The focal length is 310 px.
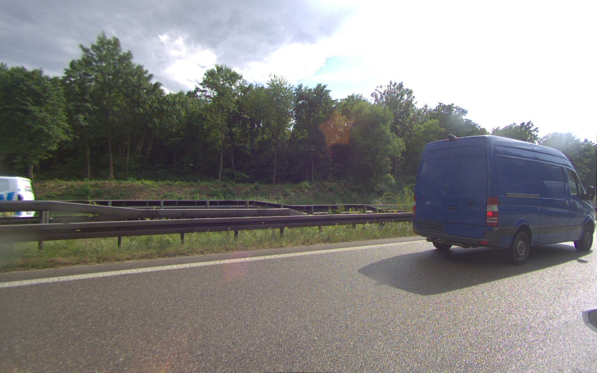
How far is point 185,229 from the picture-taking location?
704 centimetres

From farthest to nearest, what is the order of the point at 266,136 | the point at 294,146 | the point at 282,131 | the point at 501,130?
the point at 501,130, the point at 266,136, the point at 282,131, the point at 294,146

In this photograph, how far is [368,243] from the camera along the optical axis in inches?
332

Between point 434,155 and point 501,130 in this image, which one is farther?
point 501,130

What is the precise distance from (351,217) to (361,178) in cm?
4070

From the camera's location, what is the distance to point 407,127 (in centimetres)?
6178

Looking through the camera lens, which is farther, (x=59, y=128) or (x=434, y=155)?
(x=59, y=128)

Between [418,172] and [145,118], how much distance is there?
1756 inches

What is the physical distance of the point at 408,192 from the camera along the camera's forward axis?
264 inches

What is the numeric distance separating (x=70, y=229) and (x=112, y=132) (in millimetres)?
42163

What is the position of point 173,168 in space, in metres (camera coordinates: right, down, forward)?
(-20.32, -3.11, 49.09)

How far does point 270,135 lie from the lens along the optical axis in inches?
2075

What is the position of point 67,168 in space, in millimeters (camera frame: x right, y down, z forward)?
(-30653, -2556, 40132)

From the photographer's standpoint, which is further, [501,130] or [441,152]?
[501,130]

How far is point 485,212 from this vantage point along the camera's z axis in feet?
18.9

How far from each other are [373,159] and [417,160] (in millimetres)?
41402

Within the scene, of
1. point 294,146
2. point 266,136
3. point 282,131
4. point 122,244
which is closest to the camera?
point 122,244

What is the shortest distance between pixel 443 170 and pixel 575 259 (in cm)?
404

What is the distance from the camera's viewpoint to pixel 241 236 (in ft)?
26.0

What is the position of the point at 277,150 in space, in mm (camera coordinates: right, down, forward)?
(-3637, -5822, 48533)

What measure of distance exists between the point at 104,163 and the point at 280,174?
28.1 metres

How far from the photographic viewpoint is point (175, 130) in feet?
163

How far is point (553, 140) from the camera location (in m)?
79.7
